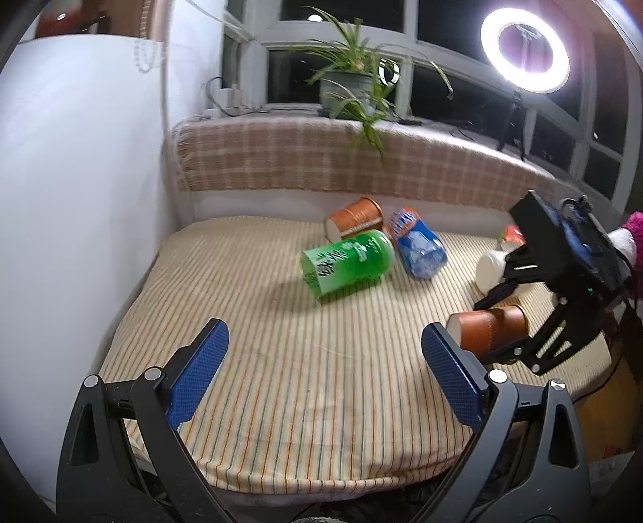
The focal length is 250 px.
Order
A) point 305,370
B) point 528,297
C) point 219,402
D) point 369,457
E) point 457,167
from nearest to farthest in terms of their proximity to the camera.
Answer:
point 369,457
point 219,402
point 305,370
point 528,297
point 457,167

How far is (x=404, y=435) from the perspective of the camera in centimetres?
18.0

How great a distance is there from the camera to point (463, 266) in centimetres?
41.1

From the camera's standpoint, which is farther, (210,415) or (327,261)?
(327,261)

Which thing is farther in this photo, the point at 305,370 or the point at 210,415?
the point at 305,370

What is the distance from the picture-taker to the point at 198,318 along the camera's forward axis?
27.0 centimetres

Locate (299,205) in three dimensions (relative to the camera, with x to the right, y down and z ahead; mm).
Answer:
(-44, -111, 465)

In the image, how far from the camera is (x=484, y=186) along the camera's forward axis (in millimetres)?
446

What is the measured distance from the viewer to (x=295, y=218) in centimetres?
48.1

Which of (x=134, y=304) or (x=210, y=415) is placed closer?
(x=210, y=415)

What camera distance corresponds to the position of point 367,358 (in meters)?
0.249

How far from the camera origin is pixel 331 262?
0.944 feet

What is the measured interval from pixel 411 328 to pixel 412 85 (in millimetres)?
1072

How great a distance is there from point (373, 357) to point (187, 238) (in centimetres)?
37.6

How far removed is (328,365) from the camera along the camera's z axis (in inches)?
9.44

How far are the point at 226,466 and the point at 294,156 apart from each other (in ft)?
1.450

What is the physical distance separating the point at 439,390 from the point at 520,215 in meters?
0.191

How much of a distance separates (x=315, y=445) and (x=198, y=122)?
52.2 centimetres

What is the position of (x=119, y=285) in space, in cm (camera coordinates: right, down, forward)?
(-30.9, 3.4, 28.3)

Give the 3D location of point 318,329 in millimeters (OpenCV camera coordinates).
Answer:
(-4, 75, 278)

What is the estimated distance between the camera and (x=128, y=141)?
25.4cm

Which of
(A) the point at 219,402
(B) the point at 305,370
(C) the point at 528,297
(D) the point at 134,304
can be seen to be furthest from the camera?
(C) the point at 528,297

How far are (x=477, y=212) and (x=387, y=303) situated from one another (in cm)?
36.2
